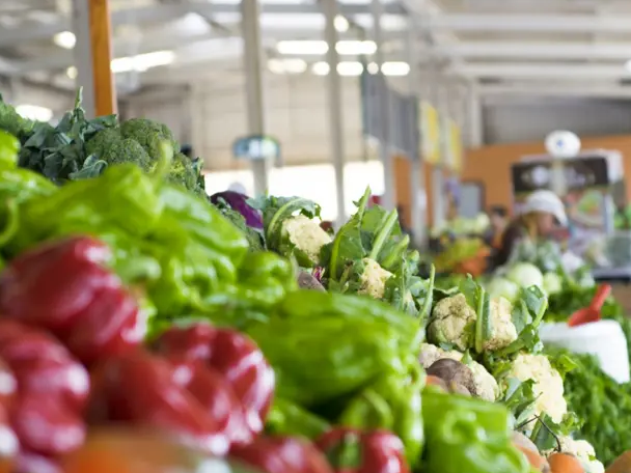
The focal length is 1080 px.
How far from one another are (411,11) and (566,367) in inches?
424

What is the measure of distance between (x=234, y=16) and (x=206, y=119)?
11.3m

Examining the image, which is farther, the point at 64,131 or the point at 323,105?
the point at 323,105

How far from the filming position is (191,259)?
4.71 feet

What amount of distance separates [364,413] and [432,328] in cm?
154

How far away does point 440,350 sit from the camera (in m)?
2.75

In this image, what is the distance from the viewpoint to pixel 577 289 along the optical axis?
19.1ft

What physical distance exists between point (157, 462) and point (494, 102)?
2693 centimetres

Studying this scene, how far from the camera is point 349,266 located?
2830 millimetres

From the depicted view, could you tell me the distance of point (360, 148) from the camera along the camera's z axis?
85.3ft

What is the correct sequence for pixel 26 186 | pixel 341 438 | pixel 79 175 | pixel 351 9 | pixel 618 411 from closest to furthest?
pixel 341 438, pixel 26 186, pixel 79 175, pixel 618 411, pixel 351 9

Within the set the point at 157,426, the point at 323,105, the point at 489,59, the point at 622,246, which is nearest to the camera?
the point at 157,426

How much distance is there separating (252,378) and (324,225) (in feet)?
6.85

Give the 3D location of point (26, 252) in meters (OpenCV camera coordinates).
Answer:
(-0.32, 0.02, 1.23)

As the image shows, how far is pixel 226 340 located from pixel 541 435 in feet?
5.39

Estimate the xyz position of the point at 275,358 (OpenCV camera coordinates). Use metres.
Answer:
(-0.05, 0.16, 1.40)

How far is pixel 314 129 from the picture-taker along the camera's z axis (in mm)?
25941

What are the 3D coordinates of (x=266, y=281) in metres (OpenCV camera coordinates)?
(-0.07, 0.07, 1.56)

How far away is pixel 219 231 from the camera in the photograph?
1562 mm

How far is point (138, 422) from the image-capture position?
0.98m

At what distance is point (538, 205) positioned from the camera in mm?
8481

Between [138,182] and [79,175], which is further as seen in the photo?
[79,175]

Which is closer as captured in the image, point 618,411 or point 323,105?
point 618,411
